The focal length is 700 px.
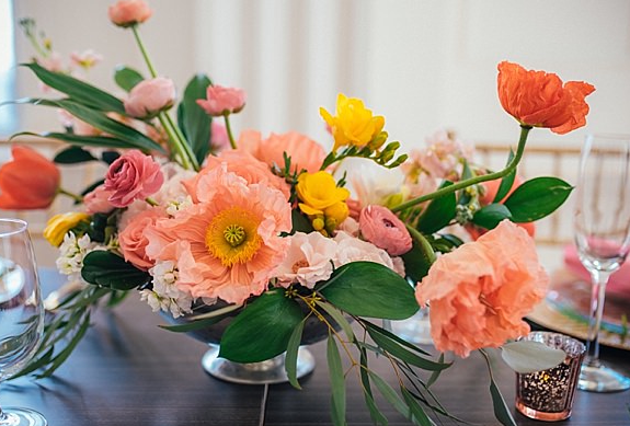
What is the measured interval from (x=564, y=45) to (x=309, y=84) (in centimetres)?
88

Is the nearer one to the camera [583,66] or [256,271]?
[256,271]

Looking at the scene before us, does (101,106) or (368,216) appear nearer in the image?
(368,216)

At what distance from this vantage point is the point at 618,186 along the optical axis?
867mm

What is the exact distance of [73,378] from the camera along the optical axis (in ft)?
2.66

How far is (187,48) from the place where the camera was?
226 centimetres

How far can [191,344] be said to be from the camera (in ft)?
3.07

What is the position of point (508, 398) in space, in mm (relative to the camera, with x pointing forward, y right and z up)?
(806, 221, -212)

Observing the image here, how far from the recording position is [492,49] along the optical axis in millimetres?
2372

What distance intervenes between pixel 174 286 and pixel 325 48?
163 cm

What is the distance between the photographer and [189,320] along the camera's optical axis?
753 mm

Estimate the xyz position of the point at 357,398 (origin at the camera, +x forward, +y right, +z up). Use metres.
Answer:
(0.78, 0.05, -0.21)

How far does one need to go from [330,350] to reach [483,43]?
1977mm

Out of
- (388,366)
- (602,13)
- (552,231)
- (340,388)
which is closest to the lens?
(340,388)

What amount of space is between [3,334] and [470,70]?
2.01 meters

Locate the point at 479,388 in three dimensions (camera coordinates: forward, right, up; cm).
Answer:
(82, 19, -20)

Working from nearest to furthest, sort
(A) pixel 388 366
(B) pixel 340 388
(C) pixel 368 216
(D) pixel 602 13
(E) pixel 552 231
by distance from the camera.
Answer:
1. (B) pixel 340 388
2. (C) pixel 368 216
3. (A) pixel 388 366
4. (E) pixel 552 231
5. (D) pixel 602 13

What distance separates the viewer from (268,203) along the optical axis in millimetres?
610

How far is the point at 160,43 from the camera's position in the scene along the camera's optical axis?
2.25 m

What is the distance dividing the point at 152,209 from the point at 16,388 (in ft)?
0.90

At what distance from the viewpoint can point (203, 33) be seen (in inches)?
84.7

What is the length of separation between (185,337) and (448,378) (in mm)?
354

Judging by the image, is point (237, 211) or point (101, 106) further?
point (101, 106)
